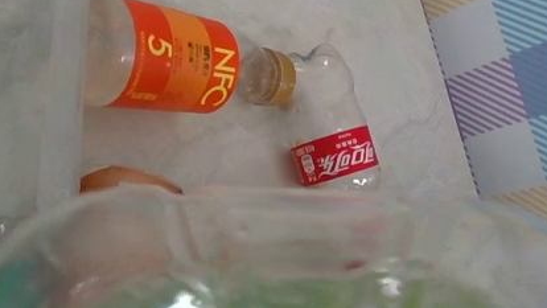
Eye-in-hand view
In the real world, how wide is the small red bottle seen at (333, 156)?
around 55 millimetres
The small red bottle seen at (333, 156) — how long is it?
around 104 millimetres
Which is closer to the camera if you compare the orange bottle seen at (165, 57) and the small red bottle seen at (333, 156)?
the orange bottle
